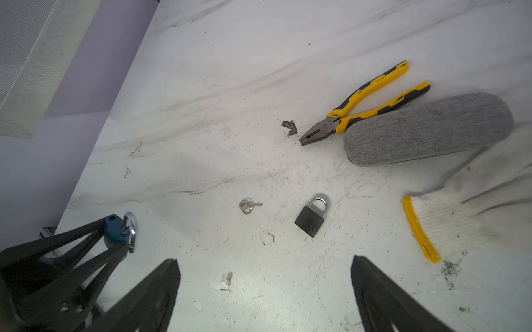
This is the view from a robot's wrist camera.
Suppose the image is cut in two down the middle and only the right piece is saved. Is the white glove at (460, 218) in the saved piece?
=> yes
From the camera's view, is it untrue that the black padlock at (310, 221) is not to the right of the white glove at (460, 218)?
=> no
